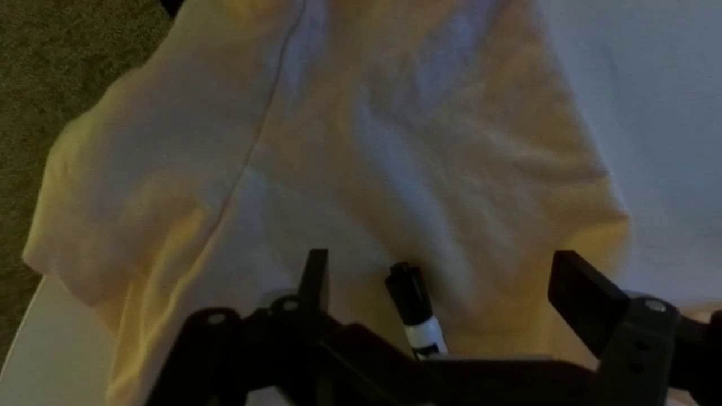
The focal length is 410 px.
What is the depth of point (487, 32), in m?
0.185
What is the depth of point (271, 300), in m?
0.214
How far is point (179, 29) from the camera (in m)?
0.186
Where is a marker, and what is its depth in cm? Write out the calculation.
Position in the image: (404, 286)
Opposite edges: (400, 316), (430, 305)
Span in pixels = sqrt((430 - 400)**2 + (316 - 305)**2) = 32 px
Actual span ~ 1.6 cm
Distance from the camera = focal length * actual span / span in pixels = 410 * 1.6 / 32 = 20.5 cm
